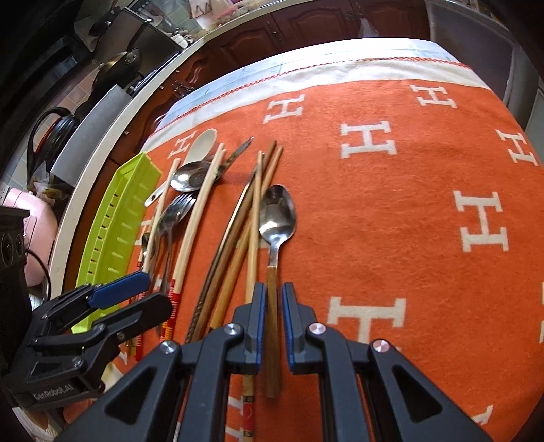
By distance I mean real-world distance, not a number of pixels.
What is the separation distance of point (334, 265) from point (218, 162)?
151 mm

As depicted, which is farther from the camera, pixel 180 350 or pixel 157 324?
pixel 157 324

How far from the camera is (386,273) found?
107 millimetres

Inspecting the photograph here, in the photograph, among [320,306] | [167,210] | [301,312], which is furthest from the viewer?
[167,210]

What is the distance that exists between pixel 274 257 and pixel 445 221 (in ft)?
0.390

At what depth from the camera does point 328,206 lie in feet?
0.459

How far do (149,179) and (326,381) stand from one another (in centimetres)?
30.6

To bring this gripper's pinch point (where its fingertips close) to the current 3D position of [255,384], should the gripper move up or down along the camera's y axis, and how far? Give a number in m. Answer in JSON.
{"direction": "down", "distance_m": 0.062}

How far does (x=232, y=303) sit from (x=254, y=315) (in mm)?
59

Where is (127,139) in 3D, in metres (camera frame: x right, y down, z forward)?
(-0.400, -0.262, 0.426)

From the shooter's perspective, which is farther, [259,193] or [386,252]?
[259,193]

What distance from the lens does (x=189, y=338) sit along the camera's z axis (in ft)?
0.458

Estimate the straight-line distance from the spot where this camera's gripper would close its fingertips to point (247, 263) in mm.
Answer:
33

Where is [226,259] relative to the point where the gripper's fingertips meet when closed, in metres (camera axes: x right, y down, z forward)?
(-0.036, -0.018, 0.025)

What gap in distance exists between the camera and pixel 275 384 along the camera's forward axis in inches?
4.09

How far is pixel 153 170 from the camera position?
0.845 ft

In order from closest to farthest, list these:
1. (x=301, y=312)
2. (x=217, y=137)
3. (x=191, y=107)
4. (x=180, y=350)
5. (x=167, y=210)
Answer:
1. (x=180, y=350)
2. (x=301, y=312)
3. (x=167, y=210)
4. (x=217, y=137)
5. (x=191, y=107)

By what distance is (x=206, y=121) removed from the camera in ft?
0.912

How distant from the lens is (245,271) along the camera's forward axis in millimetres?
148

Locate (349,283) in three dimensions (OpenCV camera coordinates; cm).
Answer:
(4.5, 2.9, 11.5)

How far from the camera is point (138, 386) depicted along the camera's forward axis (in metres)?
0.045

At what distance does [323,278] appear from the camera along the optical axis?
123mm

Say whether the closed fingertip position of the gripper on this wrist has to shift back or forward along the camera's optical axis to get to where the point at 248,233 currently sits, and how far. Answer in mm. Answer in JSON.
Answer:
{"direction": "forward", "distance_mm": 27}

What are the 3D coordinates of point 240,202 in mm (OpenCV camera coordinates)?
(-27, -27, 170)

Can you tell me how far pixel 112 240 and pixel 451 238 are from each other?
329 mm

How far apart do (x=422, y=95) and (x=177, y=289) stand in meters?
0.308

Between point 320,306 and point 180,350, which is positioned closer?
point 180,350
